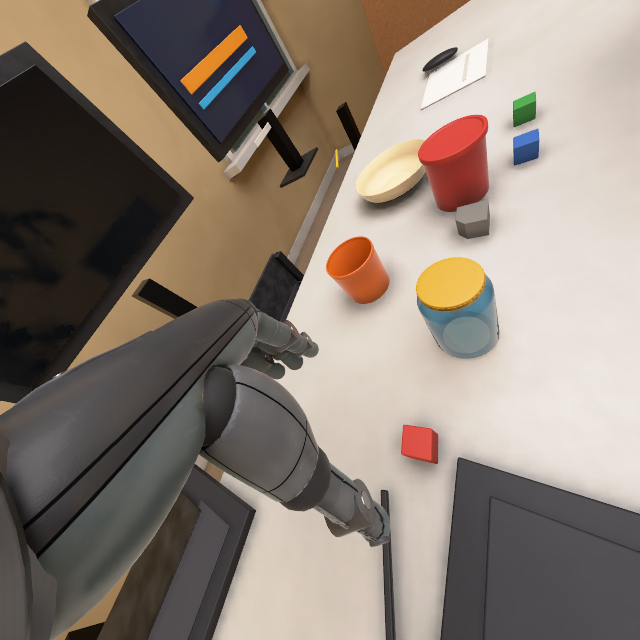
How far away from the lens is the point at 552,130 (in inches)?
16.87

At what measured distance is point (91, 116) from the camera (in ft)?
1.750

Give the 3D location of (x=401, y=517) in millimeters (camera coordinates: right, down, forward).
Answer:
(92, 222, 278)

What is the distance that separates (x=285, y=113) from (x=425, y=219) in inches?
92.72

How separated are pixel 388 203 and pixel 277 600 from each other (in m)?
0.715

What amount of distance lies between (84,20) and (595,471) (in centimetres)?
223.4

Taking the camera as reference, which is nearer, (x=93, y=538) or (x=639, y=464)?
(x=93, y=538)

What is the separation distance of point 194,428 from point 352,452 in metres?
0.325

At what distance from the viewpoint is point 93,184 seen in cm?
53.4

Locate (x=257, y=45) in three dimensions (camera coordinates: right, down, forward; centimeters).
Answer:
(-22.3, -97.7, 88.0)

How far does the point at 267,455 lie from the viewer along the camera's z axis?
3.34 inches

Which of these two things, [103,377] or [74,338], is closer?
[103,377]

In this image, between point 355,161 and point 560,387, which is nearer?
point 560,387

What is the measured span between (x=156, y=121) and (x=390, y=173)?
4.958ft

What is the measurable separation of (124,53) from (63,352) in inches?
28.45

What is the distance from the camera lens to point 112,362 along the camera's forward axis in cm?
6.7

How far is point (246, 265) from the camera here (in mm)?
1820

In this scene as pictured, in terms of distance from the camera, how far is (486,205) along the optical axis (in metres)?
0.385

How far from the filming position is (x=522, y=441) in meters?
0.254

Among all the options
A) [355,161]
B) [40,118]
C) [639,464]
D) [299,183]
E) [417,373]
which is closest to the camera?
[639,464]

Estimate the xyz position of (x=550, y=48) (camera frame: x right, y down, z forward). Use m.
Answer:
(0.504, -0.594, 0.541)

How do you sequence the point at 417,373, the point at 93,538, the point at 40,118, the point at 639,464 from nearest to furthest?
the point at 93,538 → the point at 639,464 → the point at 417,373 → the point at 40,118

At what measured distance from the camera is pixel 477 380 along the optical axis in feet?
0.996
